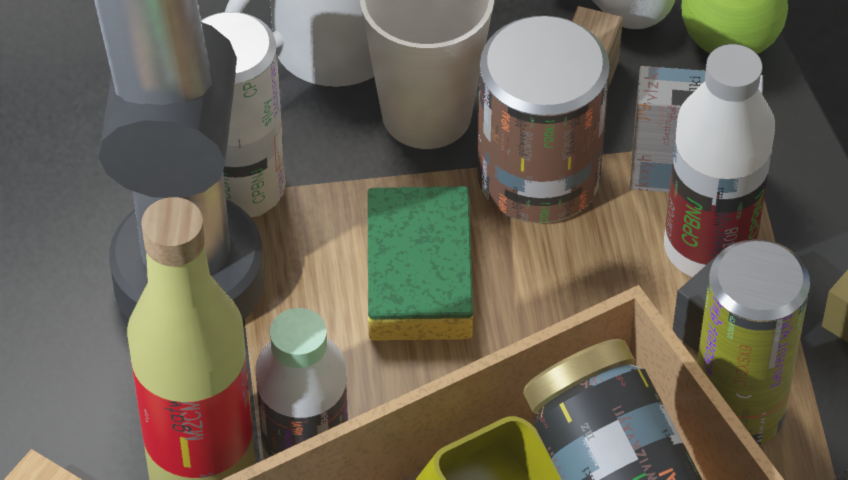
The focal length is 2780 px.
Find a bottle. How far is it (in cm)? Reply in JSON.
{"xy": [719, 161], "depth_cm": 154.2}
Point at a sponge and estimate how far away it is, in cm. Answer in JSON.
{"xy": [419, 263], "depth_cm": 160.4}
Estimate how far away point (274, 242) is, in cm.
164.8
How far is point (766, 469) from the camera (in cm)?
146.6
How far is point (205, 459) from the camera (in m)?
1.490
